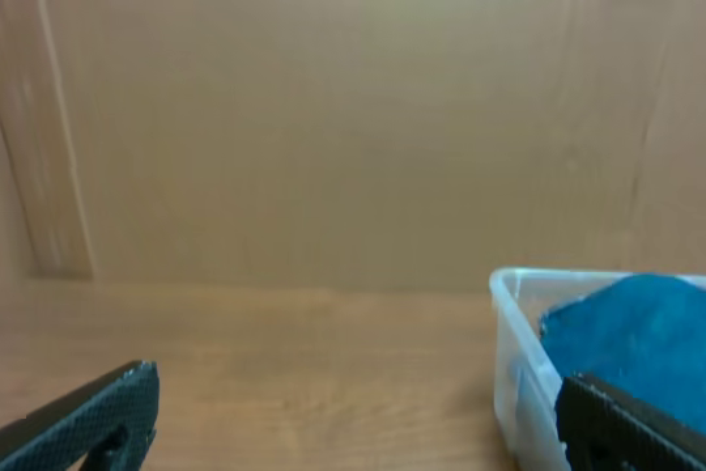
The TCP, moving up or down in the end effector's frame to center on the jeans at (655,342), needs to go 124 mm down.
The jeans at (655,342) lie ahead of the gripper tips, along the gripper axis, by 163 mm.
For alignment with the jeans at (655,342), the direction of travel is right.
